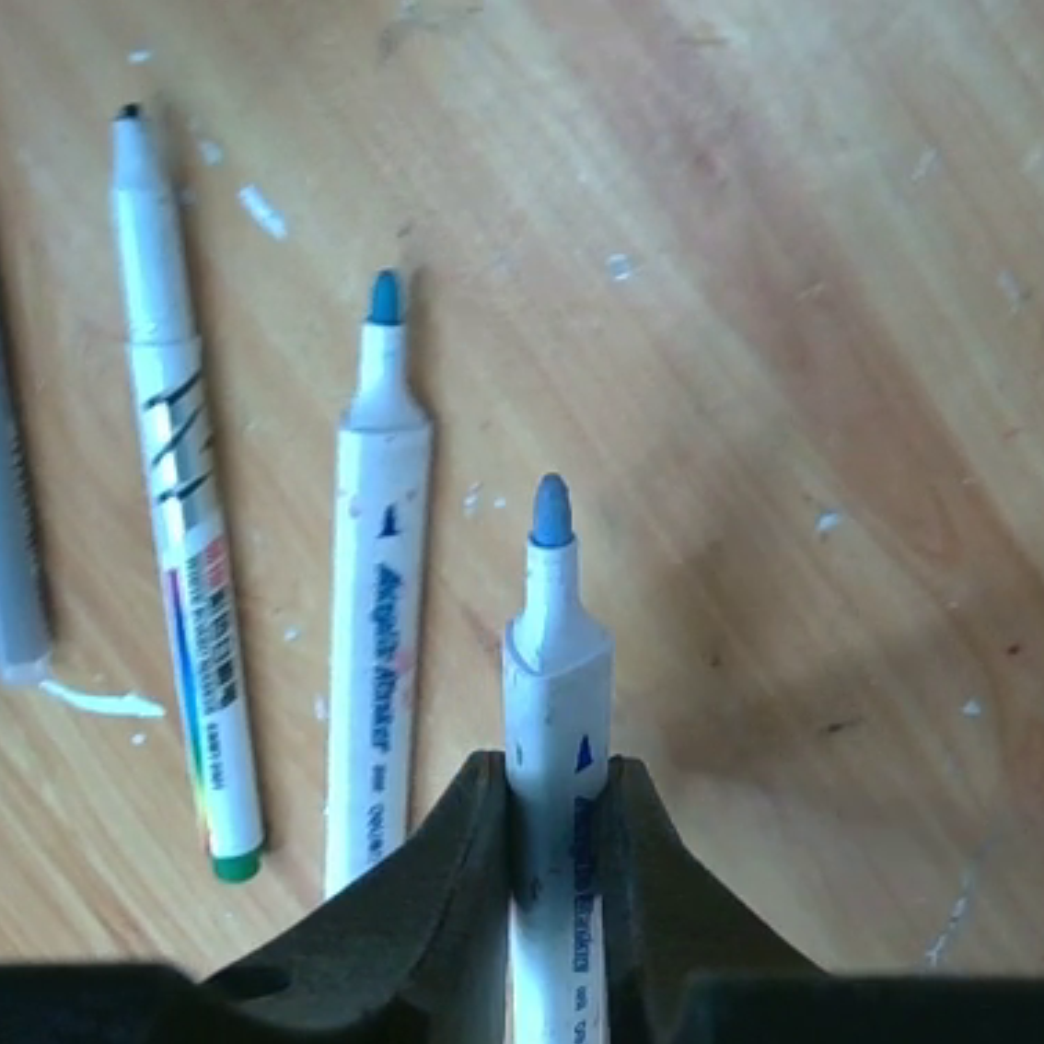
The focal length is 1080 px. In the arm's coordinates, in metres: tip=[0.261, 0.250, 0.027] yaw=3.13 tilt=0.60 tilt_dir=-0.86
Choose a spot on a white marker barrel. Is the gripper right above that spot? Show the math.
White marker barrel: pixel (562, 929)
Going straight down, the gripper lands at: (601, 741)
Gap right in the picture ≈ 0.007 m, ignoring height (the point only appears left of the landing spot because of the viewpoint)
Gap up in the picture ≈ -0.011 m
Picture right, in the arm's axes = (cos(yaw), sin(yaw)) = (cos(3.13), sin(3.13)) = (-1.000, 0.012)
Picture up, in the arm's axes = (-sin(yaw), cos(yaw)) = (-0.012, -1.000)
Move = gap right × picture right + gap up × picture up = 0.007 × (-1.000, 0.012) + (-0.011) × (-0.012, -1.000) = (-0.007, 0.011) m
Goal = tip + move = (0.261, 0.250) + (-0.007, 0.011) = (0.254, 0.261) m
Distance to move = √((-0.007)² + 0.011²) = 0.013 m
Lined up (within 0.02 m)? 0.013 < 0.02, so yes
